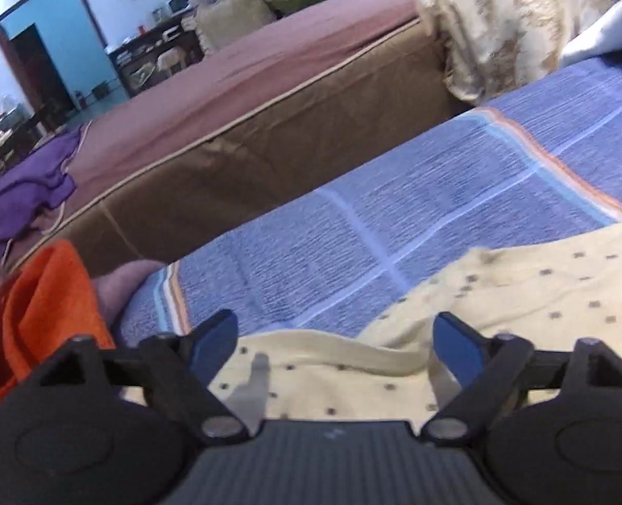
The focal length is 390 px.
* **depth offset the surface at (148, 93) relative to the orange cloth @ (45, 304):** 741 millimeters
* **the blue checked bed sheet @ (381, 210) distance from viewpoint:** 284 millimeters
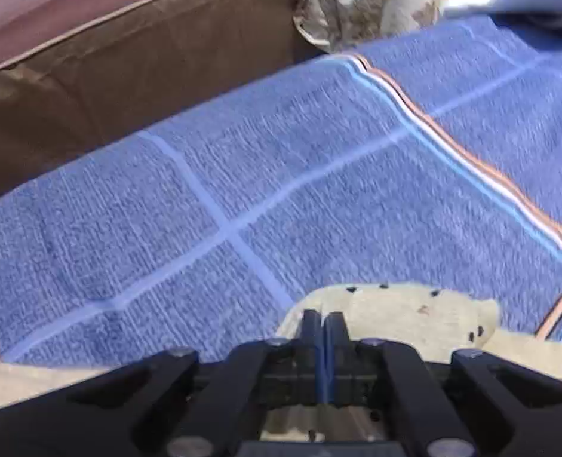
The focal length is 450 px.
* **depth offset the surface at (286, 151) relative to the surface at (479, 266):** 47 millimeters
* **the surface at (305, 91) distance from viewpoint:** 309 millimeters
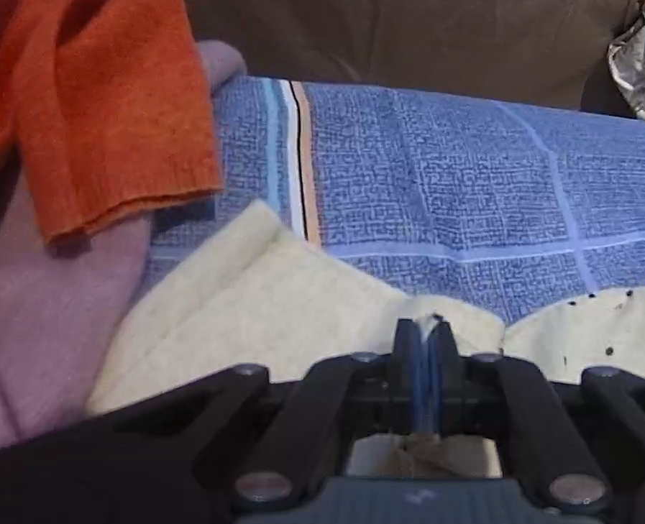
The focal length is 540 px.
* **depth offset the orange sweater @ (104, 88) relative to the pink garment @ (3, 316):** 41 millimeters
* **the surface at (423, 214) distance from viewpoint:** 265 millimeters
